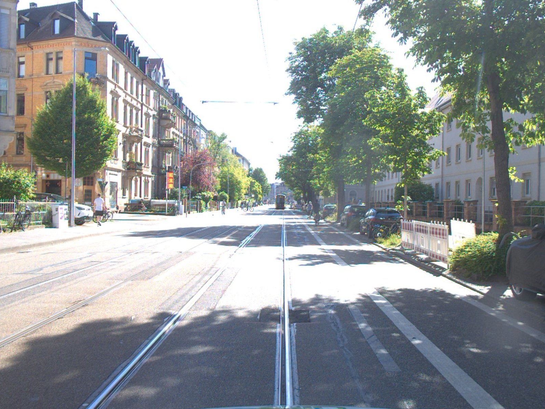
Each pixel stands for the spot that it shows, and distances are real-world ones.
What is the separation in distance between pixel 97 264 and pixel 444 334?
9171 millimetres

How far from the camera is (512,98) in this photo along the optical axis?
12993 mm

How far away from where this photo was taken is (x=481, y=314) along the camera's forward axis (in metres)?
8.20

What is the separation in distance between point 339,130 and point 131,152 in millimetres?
33901

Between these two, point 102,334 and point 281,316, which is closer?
point 102,334

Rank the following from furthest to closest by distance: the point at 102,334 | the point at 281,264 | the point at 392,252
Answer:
the point at 392,252
the point at 281,264
the point at 102,334

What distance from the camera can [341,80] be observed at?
32769mm

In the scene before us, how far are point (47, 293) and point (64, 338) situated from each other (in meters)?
3.34

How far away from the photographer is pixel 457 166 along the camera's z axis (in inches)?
1870

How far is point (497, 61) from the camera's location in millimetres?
12671

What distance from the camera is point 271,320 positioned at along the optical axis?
7207 mm

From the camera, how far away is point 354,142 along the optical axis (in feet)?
103

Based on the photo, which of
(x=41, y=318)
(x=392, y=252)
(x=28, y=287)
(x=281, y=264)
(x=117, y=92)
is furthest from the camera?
(x=117, y=92)

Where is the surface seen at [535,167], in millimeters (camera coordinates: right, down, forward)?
(15713, -2116, 32779)

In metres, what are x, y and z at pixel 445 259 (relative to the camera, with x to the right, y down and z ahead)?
(4.70, 1.43, 14.97)

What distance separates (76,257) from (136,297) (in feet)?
22.7

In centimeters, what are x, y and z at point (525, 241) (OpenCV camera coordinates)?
(441, 61, 957)

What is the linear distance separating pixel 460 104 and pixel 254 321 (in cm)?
1099

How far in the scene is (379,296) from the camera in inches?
367

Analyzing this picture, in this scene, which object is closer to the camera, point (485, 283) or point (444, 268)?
point (485, 283)

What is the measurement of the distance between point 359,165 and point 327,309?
2612 centimetres

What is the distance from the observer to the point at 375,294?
9.48m

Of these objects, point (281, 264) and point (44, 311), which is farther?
point (281, 264)
